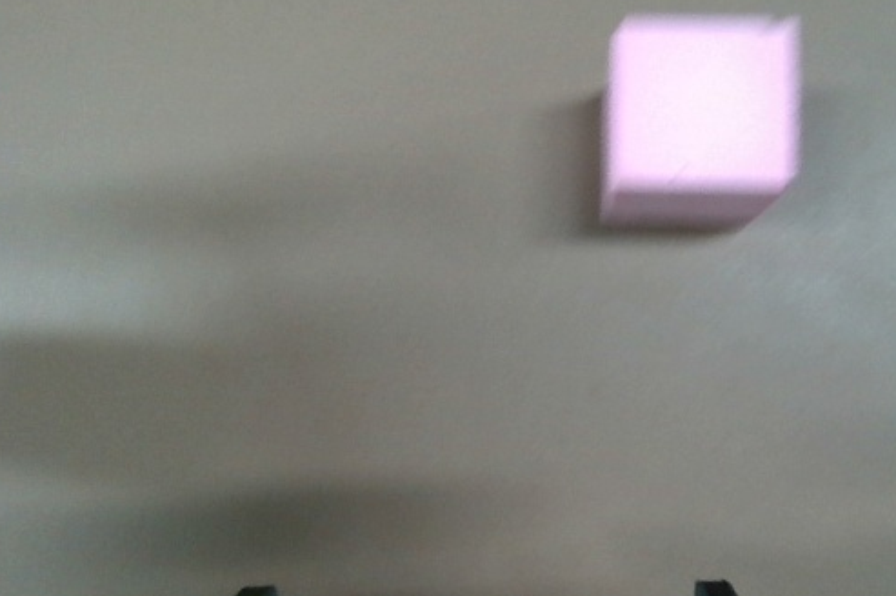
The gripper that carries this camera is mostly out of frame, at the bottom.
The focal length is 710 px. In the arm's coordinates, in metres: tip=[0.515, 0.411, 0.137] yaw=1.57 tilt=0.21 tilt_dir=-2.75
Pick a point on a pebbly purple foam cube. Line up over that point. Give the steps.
Pebbly purple foam cube: at (704, 86)
Going straight down, the gripper lands at: (536, 499)
Error right in the image ≈ 0.068 m
Error up in the image ≈ 0.155 m
Image right, in the arm's axes = (cos(yaw), sin(yaw)) = (cos(1.57), sin(1.57)) = (0.001, 1.000)
Image up, in the arm's axes = (-sin(yaw), cos(yaw)) = (-1.000, 0.001)
Move = error right · image right + error up · image up = 0.068 · (0.001, 1.000) + 0.155 · (-1.000, 0.001) = (-0.155, 0.068) m
New position = tip + move = (0.515, 0.411) + (-0.155, 0.068) = (0.360, 0.479) m
Length of the move = √((-0.155)² + 0.068²) = 0.169 m
Already lined up (within 0.02 m)? 0.169 ≥ 0.02, so no
